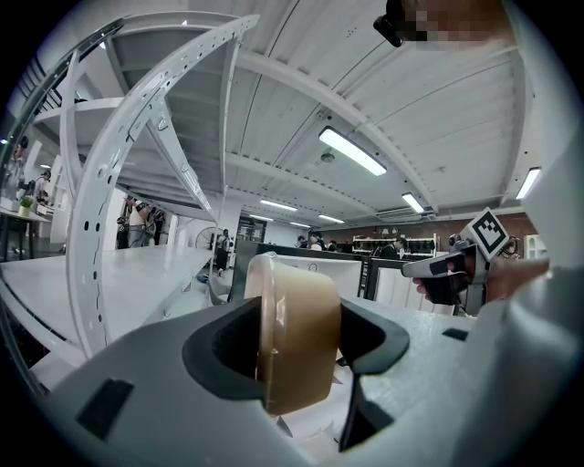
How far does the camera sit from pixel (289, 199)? Looks like 174 inches.
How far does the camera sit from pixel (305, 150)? Looks like 86 inches.
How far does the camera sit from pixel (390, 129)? Looks like 53 inches.
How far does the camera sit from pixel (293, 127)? Looks like 67 inches.
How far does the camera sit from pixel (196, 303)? Looks like 40 inches.
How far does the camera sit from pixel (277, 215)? Looks like 186 inches.
